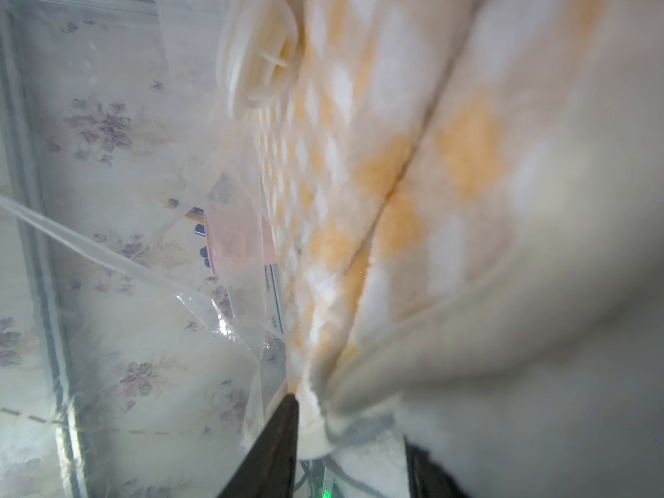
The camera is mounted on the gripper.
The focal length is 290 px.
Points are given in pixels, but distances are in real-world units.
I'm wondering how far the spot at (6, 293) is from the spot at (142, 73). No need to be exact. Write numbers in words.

forty-three centimetres

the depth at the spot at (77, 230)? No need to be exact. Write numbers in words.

fifty-four centimetres

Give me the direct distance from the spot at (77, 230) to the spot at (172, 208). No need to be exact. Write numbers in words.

fifteen centimetres

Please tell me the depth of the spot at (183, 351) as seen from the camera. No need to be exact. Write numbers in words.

sixty centimetres

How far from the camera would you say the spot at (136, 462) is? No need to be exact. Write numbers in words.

fifty-seven centimetres

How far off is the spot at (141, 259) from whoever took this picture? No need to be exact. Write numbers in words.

fifty-eight centimetres

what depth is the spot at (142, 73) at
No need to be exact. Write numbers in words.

fifty-eight centimetres

